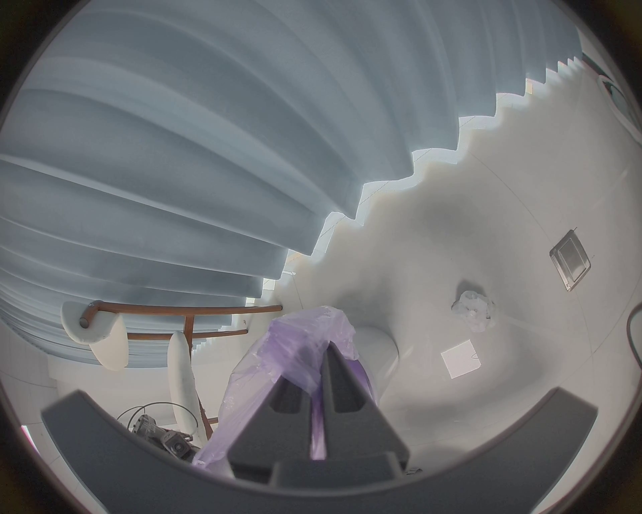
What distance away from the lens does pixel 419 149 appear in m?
0.41

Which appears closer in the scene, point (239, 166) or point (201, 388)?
point (239, 166)

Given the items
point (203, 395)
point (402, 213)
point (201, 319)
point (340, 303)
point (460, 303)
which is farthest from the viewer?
point (203, 395)

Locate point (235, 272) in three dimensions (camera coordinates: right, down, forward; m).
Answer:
(-0.292, 0.052, 0.564)

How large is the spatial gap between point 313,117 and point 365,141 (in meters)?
0.13

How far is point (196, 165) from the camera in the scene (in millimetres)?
294

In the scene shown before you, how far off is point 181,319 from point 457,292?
1.13 m

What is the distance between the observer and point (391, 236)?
1.640ft

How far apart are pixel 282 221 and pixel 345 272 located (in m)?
0.26

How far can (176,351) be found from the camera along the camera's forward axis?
1.201ft

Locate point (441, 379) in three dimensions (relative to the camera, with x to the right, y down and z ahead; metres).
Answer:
(0.307, 0.310, 0.326)

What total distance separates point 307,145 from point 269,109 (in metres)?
0.11

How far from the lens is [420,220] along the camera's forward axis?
450 millimetres

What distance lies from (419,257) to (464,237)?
0.13 metres

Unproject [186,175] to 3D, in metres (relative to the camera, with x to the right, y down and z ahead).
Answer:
(-0.281, -0.173, 0.287)

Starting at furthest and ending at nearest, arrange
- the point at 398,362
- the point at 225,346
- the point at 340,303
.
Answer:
the point at 225,346
the point at 340,303
the point at 398,362

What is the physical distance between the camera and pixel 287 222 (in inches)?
20.19

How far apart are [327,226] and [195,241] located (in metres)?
0.45

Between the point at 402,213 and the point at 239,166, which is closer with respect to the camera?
the point at 239,166

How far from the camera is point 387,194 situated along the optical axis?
0.53 meters

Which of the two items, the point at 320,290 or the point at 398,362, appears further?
the point at 320,290

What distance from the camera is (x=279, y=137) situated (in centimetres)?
28.3

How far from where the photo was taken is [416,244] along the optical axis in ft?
1.47
